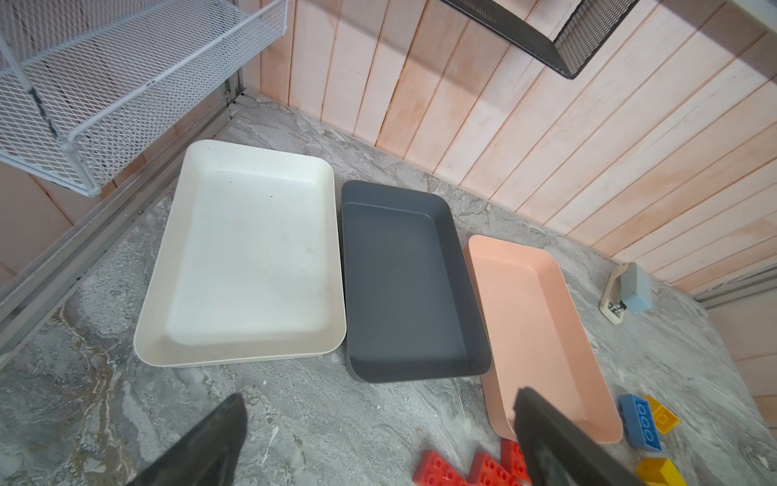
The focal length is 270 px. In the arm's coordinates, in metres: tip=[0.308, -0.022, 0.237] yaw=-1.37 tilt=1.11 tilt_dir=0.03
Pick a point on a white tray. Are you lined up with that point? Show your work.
White tray: pixel (244, 297)
Going straight down, the gripper lands at: (305, 441)
Error right in the picture ≈ -0.088 m
Error up in the picture ≈ 0.129 m
Picture right, in the arm's axes = (cos(yaw), sin(yaw)) = (cos(-1.37), sin(-1.37)) = (0.199, -0.980)
Picture up, in the arm's axes = (-sin(yaw), cos(yaw)) = (0.980, 0.199)
Move = error right × picture right + error up × picture up = -0.088 × (0.199, -0.980) + 0.129 × (0.980, 0.199) = (0.109, 0.112) m
Target = tip + move = (0.308, -0.022) + (0.109, 0.112) = (0.417, 0.090) m
Length of the move = √(0.109² + 0.112²) = 0.156 m
Lined up (within 0.02 m)? 0.156 ≥ 0.02, so no
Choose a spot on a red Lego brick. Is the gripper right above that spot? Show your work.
Red Lego brick: pixel (487, 471)
Going straight down, the gripper lands at: (305, 441)
Error right in the picture ≈ 0.195 m
Error up in the picture ≈ -0.025 m
Picture right, in the arm's axes = (cos(yaw), sin(yaw)) = (cos(-1.37), sin(-1.37)) = (0.199, -0.980)
Picture up, in the arm's axes = (-sin(yaw), cos(yaw)) = (0.980, 0.199)
Move = error right × picture right + error up × picture up = 0.195 × (0.199, -0.980) + (-0.025) × (0.980, 0.199) = (0.014, -0.196) m
Target = tip + move = (0.308, -0.022) + (0.014, -0.196) = (0.322, -0.218) m
Length of the move = √(0.014² + (-0.196)²) = 0.196 m
Lined up (within 0.02 m)? 0.196 ≥ 0.02, so no
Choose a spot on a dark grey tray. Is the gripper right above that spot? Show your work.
Dark grey tray: pixel (417, 329)
Going straight down, the gripper lands at: (305, 441)
Error right in the picture ≈ 0.129 m
Error up in the picture ≈ 0.118 m
Picture right, in the arm's axes = (cos(yaw), sin(yaw)) = (cos(-1.37), sin(-1.37)) = (0.199, -0.980)
Picture up, in the arm's axes = (-sin(yaw), cos(yaw)) = (0.980, 0.199)
Move = error right × picture right + error up × picture up = 0.129 × (0.199, -0.980) + 0.118 × (0.980, 0.199) = (0.141, -0.103) m
Target = tip + move = (0.308, -0.022) + (0.141, -0.103) = (0.449, -0.125) m
Length of the move = √(0.141² + (-0.103)²) = 0.175 m
Lined up (within 0.02 m)? 0.175 ≥ 0.02, so no
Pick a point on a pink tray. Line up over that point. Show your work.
Pink tray: pixel (540, 348)
Going straight down, the gripper lands at: (305, 441)
Error right in the picture ≈ 0.339 m
Error up in the picture ≈ 0.114 m
Picture right, in the arm's axes = (cos(yaw), sin(yaw)) = (cos(-1.37), sin(-1.37)) = (0.199, -0.980)
Picture up, in the arm's axes = (-sin(yaw), cos(yaw)) = (0.980, 0.199)
Move = error right × picture right + error up × picture up = 0.339 × (0.199, -0.980) + 0.114 × (0.980, 0.199) = (0.179, -0.310) m
Target = tip + move = (0.308, -0.022) + (0.179, -0.310) = (0.487, -0.332) m
Length of the move = √(0.179² + (-0.310)²) = 0.358 m
Lined up already (within 0.02 m)? 0.358 ≥ 0.02, so no
